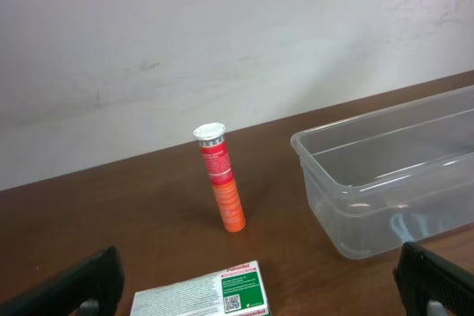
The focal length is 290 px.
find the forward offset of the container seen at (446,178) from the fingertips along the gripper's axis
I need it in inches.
6 inches
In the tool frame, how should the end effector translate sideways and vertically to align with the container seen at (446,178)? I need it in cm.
16 centimetres right; 5 centimetres down
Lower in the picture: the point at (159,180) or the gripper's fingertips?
the gripper's fingertips
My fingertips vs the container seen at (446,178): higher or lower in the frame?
lower
